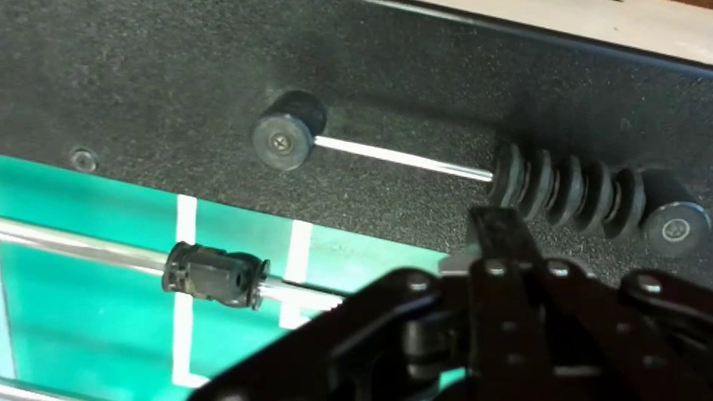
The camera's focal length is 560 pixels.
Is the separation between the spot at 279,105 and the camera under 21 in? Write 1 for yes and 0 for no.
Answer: 1
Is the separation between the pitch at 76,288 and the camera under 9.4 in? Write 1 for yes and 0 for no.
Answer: 0
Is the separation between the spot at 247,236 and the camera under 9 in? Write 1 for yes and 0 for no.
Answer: 0
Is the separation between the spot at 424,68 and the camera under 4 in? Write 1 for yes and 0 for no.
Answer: 0
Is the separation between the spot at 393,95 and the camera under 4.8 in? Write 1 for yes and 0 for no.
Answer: 0
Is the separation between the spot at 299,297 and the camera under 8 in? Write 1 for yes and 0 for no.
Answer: 0
